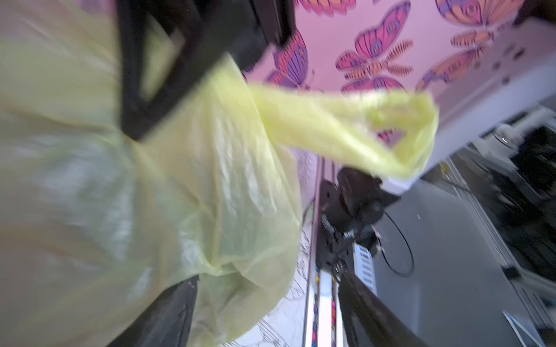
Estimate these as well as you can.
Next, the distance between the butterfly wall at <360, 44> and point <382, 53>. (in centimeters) Around 5.4 centimeters
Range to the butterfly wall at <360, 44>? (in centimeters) Around 46.0 centimeters
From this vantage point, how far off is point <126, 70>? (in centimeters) Around 8.1 centimeters
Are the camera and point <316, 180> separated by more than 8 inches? Yes
